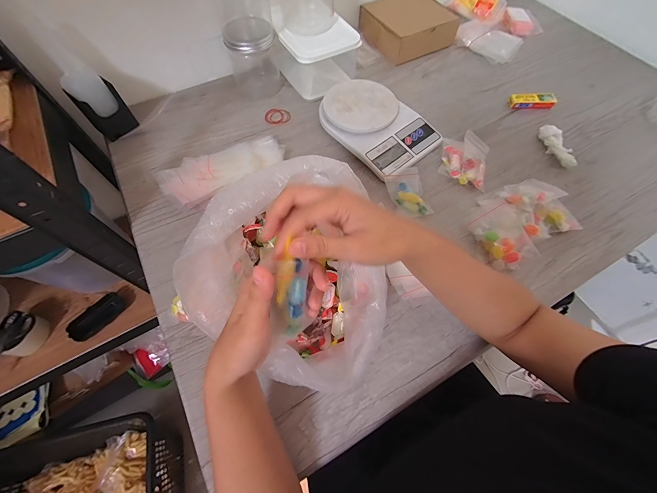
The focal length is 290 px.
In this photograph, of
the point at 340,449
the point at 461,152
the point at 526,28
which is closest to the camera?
the point at 340,449

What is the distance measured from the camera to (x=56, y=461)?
93.0 centimetres

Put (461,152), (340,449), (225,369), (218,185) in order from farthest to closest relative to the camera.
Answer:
(461,152), (218,185), (340,449), (225,369)

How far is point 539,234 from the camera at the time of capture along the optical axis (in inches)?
16.13

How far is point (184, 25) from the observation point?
530 millimetres

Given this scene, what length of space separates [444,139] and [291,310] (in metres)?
0.441

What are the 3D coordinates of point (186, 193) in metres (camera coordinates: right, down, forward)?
(-0.202, -0.075, 0.410)

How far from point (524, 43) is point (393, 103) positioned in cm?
38.9

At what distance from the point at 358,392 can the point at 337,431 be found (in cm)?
4.7

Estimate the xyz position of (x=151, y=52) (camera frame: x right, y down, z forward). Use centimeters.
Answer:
(-32.9, -35.9, 53.5)

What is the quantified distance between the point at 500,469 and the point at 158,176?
24.85 inches

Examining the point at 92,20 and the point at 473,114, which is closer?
the point at 92,20

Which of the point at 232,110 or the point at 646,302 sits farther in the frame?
the point at 646,302

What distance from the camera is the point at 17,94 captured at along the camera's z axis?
42.1 cm

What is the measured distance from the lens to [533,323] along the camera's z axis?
0.290 meters

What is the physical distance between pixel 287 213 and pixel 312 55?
41.4cm

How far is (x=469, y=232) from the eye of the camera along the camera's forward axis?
0.430 m

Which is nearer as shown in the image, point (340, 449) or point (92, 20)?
point (340, 449)

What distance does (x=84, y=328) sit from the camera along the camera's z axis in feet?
2.039

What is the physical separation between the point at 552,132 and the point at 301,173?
1.617 feet

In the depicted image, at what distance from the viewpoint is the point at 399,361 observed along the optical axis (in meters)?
0.357

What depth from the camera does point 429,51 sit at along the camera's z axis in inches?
25.22

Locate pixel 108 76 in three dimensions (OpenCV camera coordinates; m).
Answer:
(-0.394, -0.304, 0.517)
